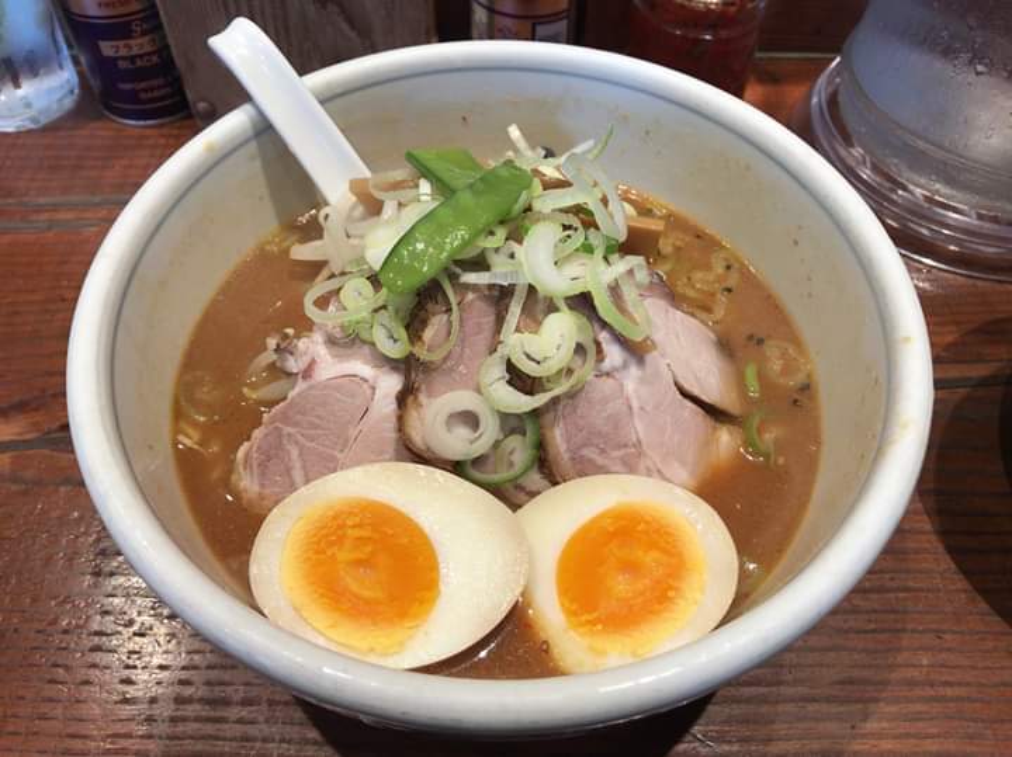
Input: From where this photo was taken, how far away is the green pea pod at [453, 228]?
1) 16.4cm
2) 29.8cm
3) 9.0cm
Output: 2
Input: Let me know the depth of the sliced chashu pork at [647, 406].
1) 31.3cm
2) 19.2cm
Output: 1
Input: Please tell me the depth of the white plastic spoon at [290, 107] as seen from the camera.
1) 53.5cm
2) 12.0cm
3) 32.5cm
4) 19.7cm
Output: 3
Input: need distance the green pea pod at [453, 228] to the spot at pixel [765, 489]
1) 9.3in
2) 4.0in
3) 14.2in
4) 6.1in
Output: 2
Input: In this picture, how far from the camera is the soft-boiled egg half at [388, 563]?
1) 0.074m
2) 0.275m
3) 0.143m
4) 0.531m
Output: 2
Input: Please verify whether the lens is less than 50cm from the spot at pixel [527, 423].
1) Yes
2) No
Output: 1
